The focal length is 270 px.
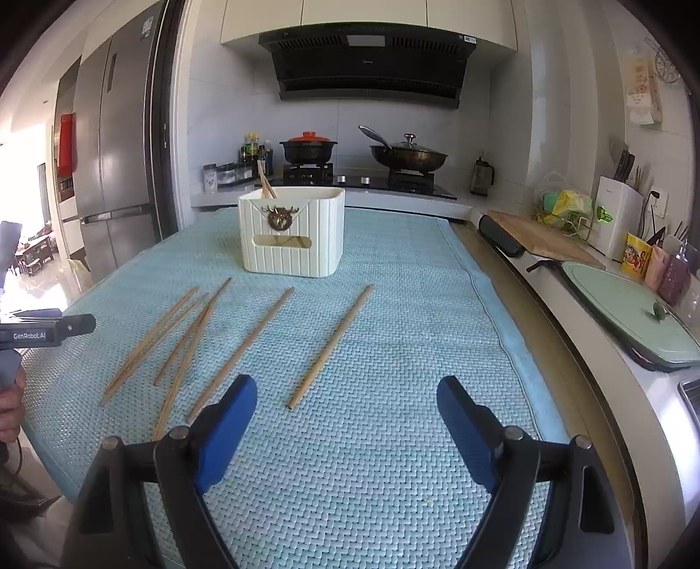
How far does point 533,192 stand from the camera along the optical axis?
739 millimetres

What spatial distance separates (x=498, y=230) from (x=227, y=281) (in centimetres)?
58.0

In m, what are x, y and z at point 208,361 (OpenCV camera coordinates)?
(-0.142, 0.061, 0.250)

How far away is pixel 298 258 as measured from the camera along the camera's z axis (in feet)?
1.323

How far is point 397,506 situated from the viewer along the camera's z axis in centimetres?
14.2

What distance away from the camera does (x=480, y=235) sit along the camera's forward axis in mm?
704

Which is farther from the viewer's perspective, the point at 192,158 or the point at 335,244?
the point at 192,158

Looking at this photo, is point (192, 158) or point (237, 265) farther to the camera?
point (192, 158)

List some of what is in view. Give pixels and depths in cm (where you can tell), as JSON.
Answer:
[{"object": "lidded wok", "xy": [409, 158], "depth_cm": 86.6}, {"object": "knife block", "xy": [617, 210]}, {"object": "black pot", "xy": [309, 149], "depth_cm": 94.8}, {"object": "cutting board", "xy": [543, 239], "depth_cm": 44.2}, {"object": "green tray", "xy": [630, 311]}]

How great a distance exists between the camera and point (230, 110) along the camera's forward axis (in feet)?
3.104

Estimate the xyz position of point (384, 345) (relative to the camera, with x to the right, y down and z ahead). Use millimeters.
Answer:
(42, 46, 290)

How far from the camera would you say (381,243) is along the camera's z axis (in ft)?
1.877

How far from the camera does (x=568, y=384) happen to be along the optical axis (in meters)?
0.227

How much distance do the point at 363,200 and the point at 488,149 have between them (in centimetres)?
81.7

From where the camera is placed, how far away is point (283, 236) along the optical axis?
1.274 feet

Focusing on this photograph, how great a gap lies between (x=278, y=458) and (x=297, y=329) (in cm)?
16.1

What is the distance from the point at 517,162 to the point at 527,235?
23.34 inches

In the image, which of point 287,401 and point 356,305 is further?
point 356,305
